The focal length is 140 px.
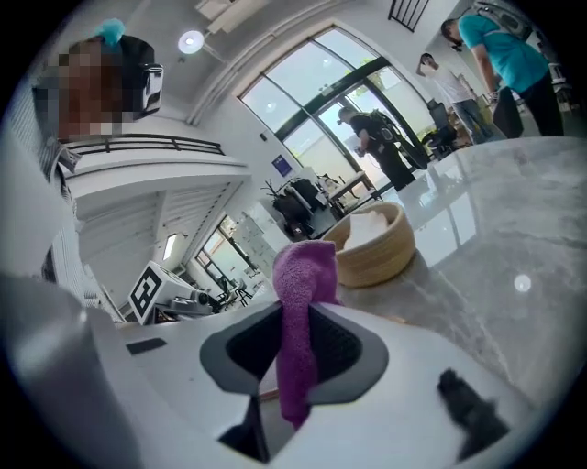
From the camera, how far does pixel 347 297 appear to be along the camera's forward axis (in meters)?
0.244

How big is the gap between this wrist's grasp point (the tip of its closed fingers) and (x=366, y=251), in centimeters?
13.3

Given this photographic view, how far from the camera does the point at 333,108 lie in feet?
8.056

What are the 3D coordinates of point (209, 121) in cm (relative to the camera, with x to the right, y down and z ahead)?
(-247.0, -318.1, 286.8)

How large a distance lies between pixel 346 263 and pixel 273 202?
252.8 cm

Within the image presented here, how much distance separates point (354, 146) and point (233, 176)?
2.740 meters

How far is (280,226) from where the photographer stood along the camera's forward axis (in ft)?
9.689

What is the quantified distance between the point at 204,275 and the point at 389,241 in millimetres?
5947

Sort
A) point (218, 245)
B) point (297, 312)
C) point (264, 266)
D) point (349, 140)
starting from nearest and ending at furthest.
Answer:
1. point (297, 312)
2. point (349, 140)
3. point (264, 266)
4. point (218, 245)

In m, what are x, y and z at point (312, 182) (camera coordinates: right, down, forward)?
(0.313, -1.063, 2.761)

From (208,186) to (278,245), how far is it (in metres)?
2.106

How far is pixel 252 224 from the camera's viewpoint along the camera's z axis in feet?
10.367

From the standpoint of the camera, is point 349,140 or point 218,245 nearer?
point 349,140

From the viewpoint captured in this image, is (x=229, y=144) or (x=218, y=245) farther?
(x=218, y=245)

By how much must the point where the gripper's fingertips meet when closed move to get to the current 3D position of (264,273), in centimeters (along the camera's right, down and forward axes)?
(-87.2, 101.6, 349.3)

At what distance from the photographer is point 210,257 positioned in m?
4.820

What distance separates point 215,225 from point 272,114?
3730 mm

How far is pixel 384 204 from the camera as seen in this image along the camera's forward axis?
0.230 m

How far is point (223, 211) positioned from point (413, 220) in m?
4.365

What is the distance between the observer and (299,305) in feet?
0.313

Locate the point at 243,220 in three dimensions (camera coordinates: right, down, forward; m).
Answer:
(-1.289, -0.327, 3.187)

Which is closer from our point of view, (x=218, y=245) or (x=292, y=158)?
(x=292, y=158)

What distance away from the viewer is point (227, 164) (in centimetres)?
264.3

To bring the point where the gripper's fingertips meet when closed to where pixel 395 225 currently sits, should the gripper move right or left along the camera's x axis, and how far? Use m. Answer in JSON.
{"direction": "right", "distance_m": 0.141}

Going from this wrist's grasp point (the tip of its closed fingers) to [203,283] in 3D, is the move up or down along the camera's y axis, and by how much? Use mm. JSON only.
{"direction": "down", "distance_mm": 1934}

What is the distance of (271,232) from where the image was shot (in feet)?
9.805

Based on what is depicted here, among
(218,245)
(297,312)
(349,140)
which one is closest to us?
(297,312)
